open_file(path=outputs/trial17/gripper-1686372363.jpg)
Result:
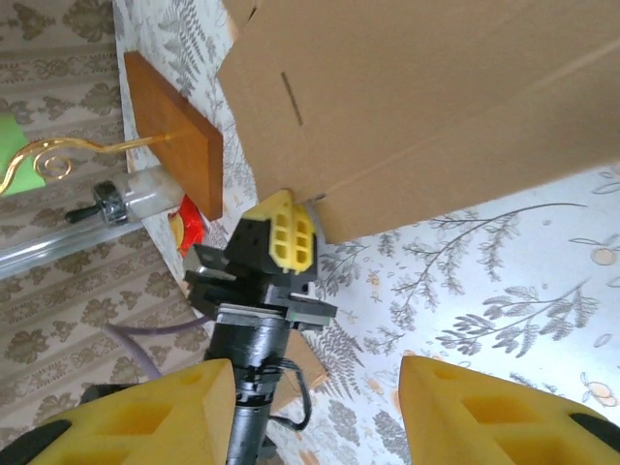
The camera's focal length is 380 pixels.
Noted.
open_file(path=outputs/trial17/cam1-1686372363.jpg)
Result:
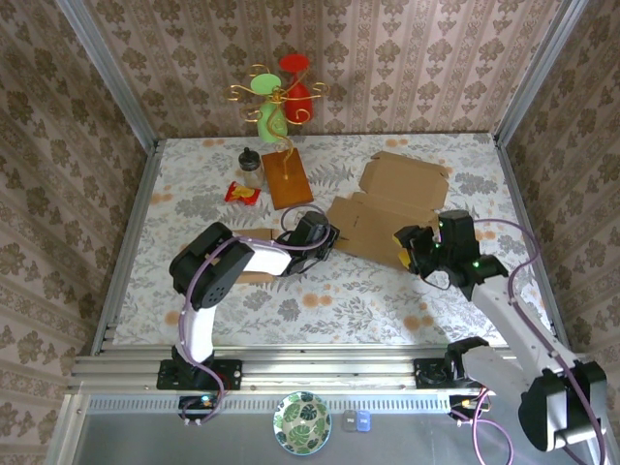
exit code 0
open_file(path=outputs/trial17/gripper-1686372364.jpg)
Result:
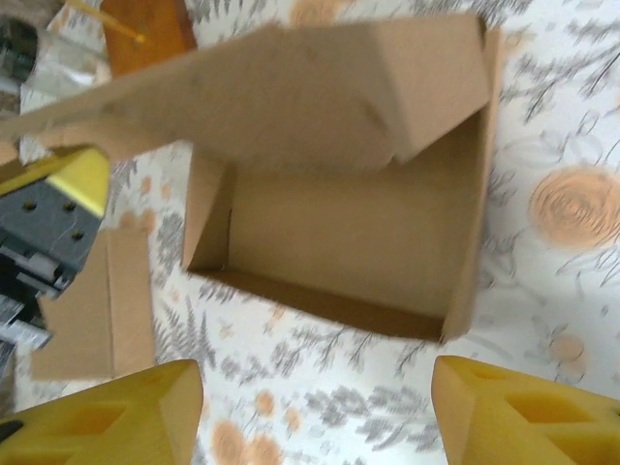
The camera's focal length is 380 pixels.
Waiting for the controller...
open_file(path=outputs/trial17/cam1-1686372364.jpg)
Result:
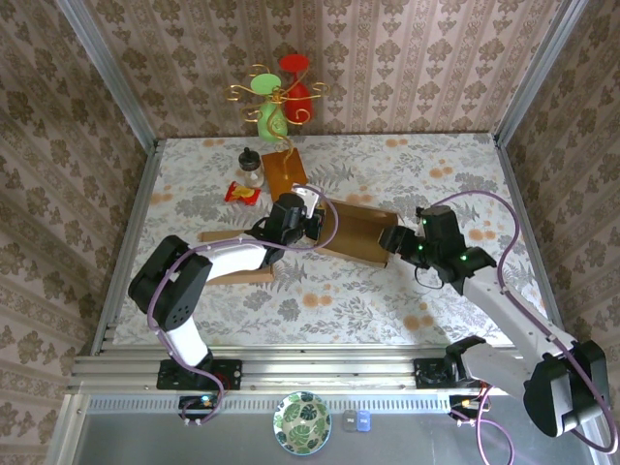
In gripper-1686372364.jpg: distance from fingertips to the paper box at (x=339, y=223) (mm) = 159
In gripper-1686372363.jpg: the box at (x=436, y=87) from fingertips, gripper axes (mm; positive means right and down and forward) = [58, -59, 118]
